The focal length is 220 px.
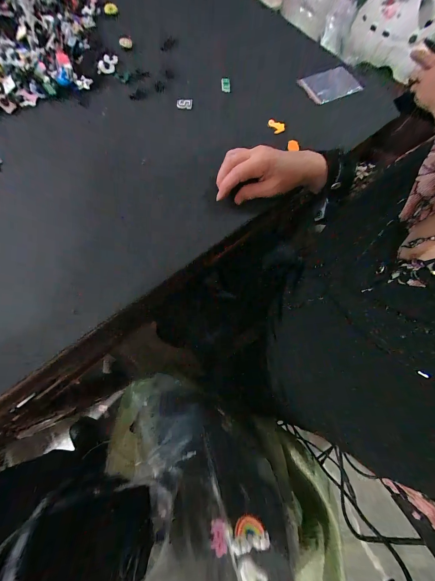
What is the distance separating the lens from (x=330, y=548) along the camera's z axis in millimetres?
386

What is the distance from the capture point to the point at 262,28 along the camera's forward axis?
0.49 m

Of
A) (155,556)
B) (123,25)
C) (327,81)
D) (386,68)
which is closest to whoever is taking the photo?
(155,556)

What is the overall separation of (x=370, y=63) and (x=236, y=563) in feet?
3.25

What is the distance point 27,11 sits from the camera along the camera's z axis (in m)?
0.43

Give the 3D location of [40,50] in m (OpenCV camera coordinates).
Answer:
(-0.321, -0.434, 0.394)

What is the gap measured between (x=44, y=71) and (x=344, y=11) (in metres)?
0.82

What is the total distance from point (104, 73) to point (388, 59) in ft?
2.38

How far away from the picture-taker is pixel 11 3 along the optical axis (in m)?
0.43

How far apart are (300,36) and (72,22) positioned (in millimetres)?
556

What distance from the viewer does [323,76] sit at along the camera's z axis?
421 mm

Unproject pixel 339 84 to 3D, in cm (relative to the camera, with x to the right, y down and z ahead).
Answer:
(23.3, -39.2, 41.3)

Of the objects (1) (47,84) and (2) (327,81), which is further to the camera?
(2) (327,81)

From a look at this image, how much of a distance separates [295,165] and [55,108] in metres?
0.43

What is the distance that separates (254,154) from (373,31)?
0.62 m

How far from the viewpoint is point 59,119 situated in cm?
38.7

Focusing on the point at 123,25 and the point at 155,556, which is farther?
the point at 123,25

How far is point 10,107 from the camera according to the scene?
360 millimetres

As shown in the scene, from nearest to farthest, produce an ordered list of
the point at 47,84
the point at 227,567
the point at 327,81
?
1. the point at 227,567
2. the point at 47,84
3. the point at 327,81

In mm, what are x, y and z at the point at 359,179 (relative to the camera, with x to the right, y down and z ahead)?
(218, -170, 333)

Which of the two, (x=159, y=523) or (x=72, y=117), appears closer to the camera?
(x=159, y=523)

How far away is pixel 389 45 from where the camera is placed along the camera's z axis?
0.55 metres

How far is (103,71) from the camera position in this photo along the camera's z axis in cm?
40.2
